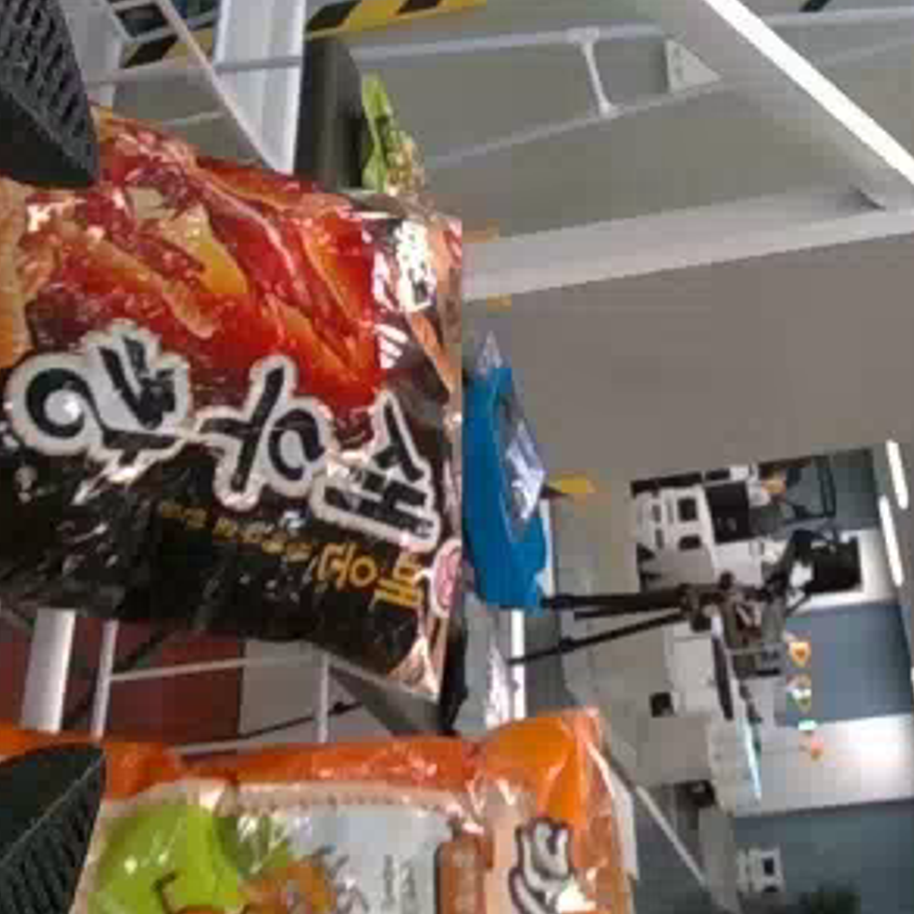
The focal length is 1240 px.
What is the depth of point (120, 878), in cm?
26.4
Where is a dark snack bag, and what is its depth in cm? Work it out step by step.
Location: (157, 397)
Edge pixels: (52, 603), (113, 117)
Apparent span = √((113 − 52)² + (603 − 117)²) = 490 px
Real span ≈ 14.2 cm
Distance from the camera = focal length × real span ÷ apparent span = 1240 × 14.2 ÷ 490 = 35.9 cm
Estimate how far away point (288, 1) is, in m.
2.101
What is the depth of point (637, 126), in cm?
193.9
